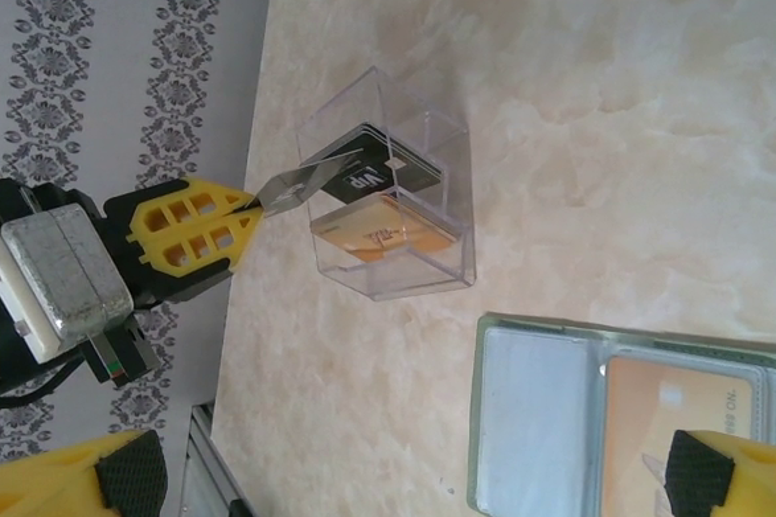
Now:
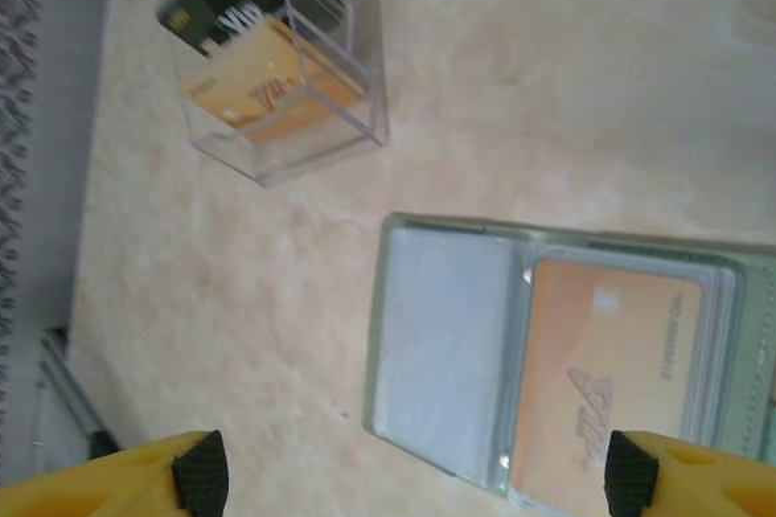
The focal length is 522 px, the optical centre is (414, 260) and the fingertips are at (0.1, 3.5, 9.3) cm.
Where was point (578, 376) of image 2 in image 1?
[652, 462]
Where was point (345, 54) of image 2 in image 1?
[441, 212]
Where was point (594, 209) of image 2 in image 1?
[657, 313]
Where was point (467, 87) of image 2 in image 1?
[543, 208]
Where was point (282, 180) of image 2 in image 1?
[389, 297]
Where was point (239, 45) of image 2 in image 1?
[357, 206]
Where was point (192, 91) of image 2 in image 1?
[320, 232]
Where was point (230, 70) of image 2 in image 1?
[350, 221]
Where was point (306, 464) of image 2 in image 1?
out of view
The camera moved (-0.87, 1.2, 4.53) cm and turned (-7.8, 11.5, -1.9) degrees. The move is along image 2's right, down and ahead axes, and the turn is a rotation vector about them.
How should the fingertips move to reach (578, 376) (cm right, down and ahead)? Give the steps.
In image 1: (652, 462)
Lens distortion: small
Without the rotation = (652, 462) rotated by (7.8, -11.5, 1.9) degrees = (523, 379)
Parallax in x = 523 - 578 = -55 px
Pixels from centre = 523 - 414 = 109 px
Depth = (focal length * move right - pixels from centre * move ahead) / parallax = (522 * (-0.87) - 109 * 4.53) / (-55) = (-454.14 - 493.77) / (-55) = -947.91 / (-55) = 17.2 cm
Right of the camera = (x - centre x) * depth / focal length = (578 - 414) * 17.2 / 522 = 5.4 cm
Down from the camera = (y - centre y) * depth / focal length = (376 - 260) * 17.2 / 522 = 3.8 cm
From the fingertips = (right, down, depth) - fingertips = (5.4, 3.8, 17.2) - (0.1, 3.5, 9.3) = (5.3, 0.3, 7.9) cm
Between the fingers? no
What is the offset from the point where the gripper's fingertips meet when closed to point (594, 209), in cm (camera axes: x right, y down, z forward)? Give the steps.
In image 1: (657, 313)
Lens distortion: small
Without the rotation = (657, 313) rotated by (7.8, -11.5, 1.9) degrees = (537, 246)
Parallax in x = 537 - 594 = -57 px
Pixels from centre = 537 - 414 = 123 px
Depth = (focal length * move right - pixels from centre * move ahead) / parallax = (522 * (-0.87) - 123 * 4.53) / (-57) = (-454.14 - 557.19) / (-57) = -1011.33 / (-57) = 17.7 cm
Right of the camera = (x - centre x) * depth / focal length = (594 - 414) * 17.7 / 522 = 6.1 cm
Down from the camera = (y - centre y) * depth / focal length = (209 - 260) * 17.7 / 522 = -1.7 cm
From the fingertips = (right, down, depth) - fingertips = (6.1, -1.7, 17.7) - (0.1, 3.5, 9.3) = (6.0, -5.2, 8.4) cm
Between the fingers? no
